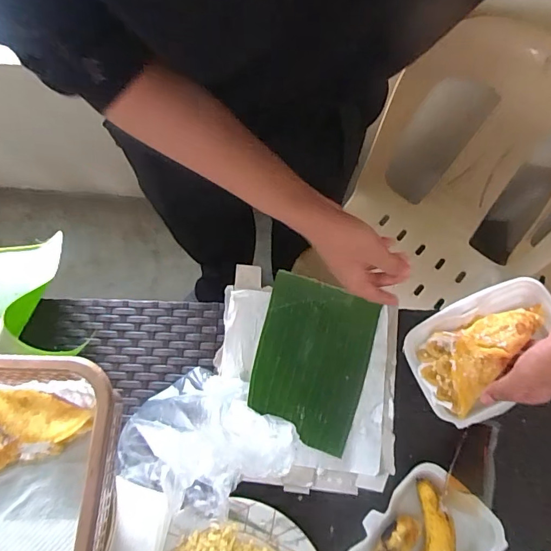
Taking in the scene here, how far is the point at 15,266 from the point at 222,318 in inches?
11.18

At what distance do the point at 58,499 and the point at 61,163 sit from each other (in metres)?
1.204

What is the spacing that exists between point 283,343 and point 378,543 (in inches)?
9.24

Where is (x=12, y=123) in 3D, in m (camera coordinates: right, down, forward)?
(-0.870, -0.504, 1.468)

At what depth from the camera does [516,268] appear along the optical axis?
0.795 m

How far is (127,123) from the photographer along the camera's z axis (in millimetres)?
355

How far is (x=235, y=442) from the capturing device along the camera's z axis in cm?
35.3

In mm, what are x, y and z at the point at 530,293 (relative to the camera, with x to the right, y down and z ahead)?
(305, 22, 482)

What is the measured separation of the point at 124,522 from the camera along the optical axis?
0.463m

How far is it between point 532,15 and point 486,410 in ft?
1.704

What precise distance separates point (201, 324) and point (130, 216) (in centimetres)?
91.3

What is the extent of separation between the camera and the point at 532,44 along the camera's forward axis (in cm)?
56.2

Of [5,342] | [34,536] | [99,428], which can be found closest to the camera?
[99,428]

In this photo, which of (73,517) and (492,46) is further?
(492,46)

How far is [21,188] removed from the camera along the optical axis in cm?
134.2

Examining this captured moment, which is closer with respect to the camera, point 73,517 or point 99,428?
point 99,428

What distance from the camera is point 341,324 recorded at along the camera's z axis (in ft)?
1.690

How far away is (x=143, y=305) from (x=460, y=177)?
24.65 inches

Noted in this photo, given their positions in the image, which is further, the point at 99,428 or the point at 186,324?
the point at 186,324

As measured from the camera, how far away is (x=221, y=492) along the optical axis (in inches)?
16.89

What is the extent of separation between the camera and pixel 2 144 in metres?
1.423

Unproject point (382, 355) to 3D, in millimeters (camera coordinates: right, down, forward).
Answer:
(129, 96, 498)

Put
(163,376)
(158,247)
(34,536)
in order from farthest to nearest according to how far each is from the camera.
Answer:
1. (158,247)
2. (163,376)
3. (34,536)
